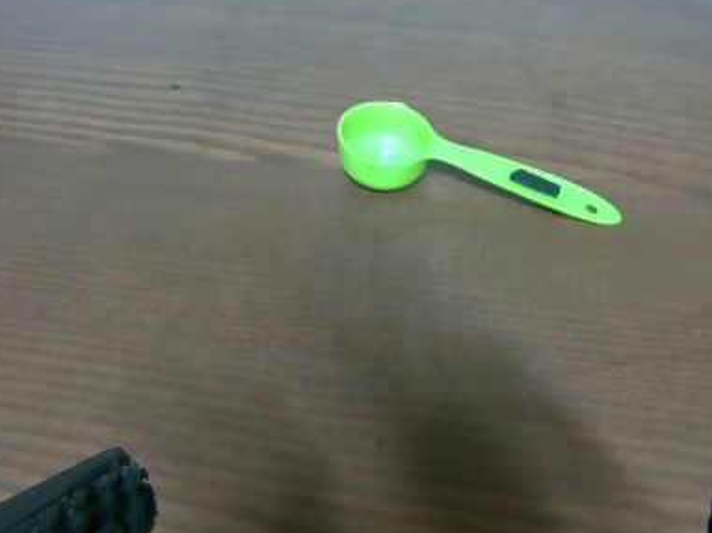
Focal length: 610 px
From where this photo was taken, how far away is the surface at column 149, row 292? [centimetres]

26.8 centimetres.

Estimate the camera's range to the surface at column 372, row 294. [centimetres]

26.1 centimetres.

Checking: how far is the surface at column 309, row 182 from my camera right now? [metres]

0.306 metres.

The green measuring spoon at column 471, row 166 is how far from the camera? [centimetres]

28.5 centimetres.

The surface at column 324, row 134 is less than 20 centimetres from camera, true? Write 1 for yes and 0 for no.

0

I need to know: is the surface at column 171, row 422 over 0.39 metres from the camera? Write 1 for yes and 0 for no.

0

